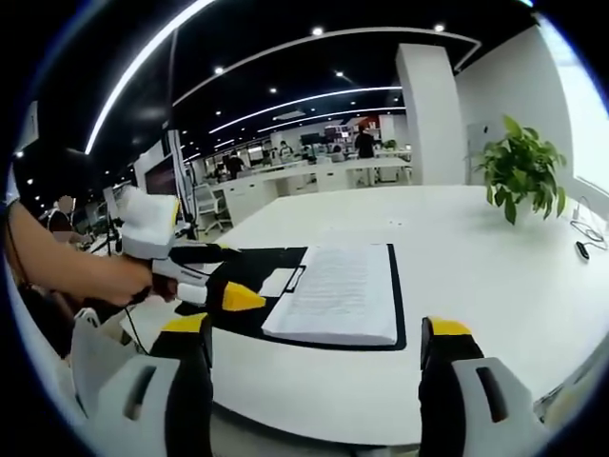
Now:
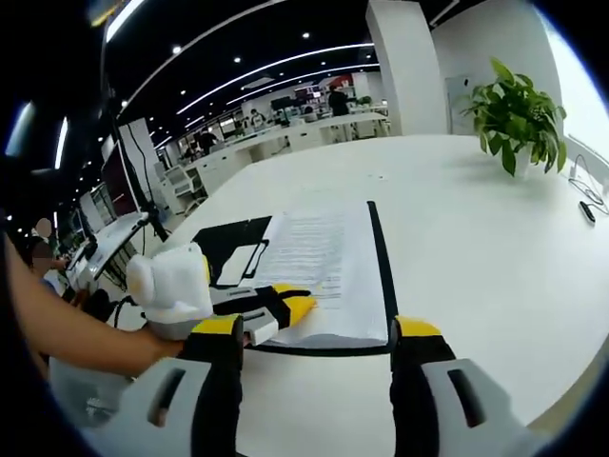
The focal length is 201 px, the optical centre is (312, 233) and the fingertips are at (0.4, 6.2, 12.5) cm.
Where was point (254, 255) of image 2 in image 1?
[293, 276]
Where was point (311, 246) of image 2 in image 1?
[339, 273]
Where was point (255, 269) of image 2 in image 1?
[295, 287]
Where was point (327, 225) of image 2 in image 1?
[353, 259]
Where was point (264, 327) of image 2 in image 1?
[303, 329]
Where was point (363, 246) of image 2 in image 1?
[381, 276]
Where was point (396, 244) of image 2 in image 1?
[407, 277]
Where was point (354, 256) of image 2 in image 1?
[375, 283]
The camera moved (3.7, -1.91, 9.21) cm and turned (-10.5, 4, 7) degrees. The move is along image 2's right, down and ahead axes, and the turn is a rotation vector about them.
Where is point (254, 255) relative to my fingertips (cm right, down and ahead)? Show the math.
In image 1: (293, 276)
Lens distortion: too large to triangulate
Depth by eye ≈ 35.1 cm
Right of the camera ≈ -10.4 cm
Down from the camera ≈ 3.9 cm
Offset = (right, down, depth) - fingertips = (-10.4, 3.9, 35.1) - (0.4, 6.2, 12.5) = (-10.8, -2.3, 22.6) cm
Would closing now pinch that exact spot? no
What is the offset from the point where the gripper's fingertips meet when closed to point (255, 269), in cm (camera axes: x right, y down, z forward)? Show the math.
In image 1: (295, 287)
Lens distortion: small
With the camera's turn undone = (295, 287) rotated by (10.5, -4, -7) degrees = (286, 252)
Shift in x = 286 - 255 = 31 px
Pixels from centre = 286 - 312 = -26 px
Depth = (focal length * move right - pixels from centre * move ahead) / shift = (201 * 3.7 - (-26) * 9.21) / 31 = (743.7 - (-239.46)) / 31 = 983.16 / 31 = 31.7 cm
Right of the camera ≈ -9.3 cm
Down from the camera ≈ 5.9 cm
Offset = (right, down, depth) - fingertips = (-9.3, 5.9, 31.7) - (0.4, 6.2, 12.5) = (-9.7, -0.3, 19.2) cm
Would closing now pinch that exact spot? no
